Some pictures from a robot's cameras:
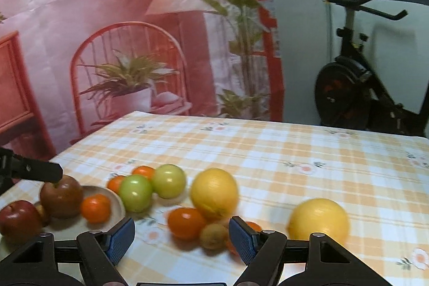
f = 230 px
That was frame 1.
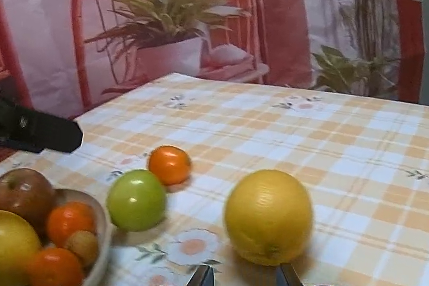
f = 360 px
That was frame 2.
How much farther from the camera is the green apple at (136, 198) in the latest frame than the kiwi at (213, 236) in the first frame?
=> 4.1 centimeters.
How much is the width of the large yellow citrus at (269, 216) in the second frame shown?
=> Roughly 5.4 centimeters.
